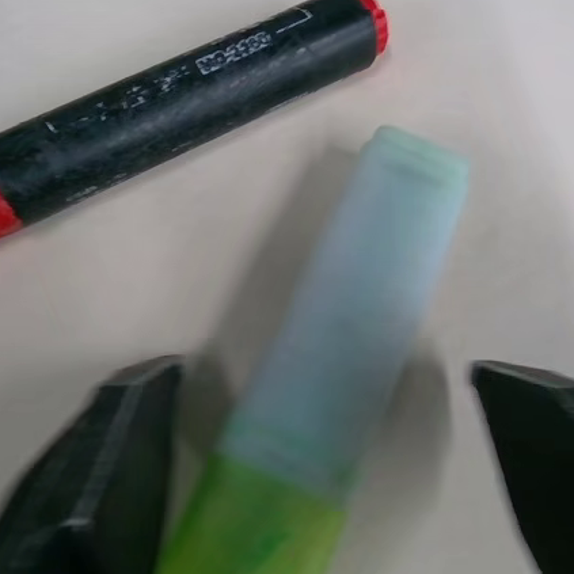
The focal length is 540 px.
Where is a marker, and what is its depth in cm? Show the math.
Position in the image: (64, 156)
Opposite edges: (97, 92), (134, 174)
Size in the image = √((134 - 97)² + (174 - 92)²) = 90 px
Physical size ≈ 1.7 cm
Depth = focal length · physical size / size in the image = 540 · 1.7 / 90 = 10.2 cm
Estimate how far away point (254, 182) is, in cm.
12.0
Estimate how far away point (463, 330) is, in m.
0.114
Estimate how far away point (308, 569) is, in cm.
8.5
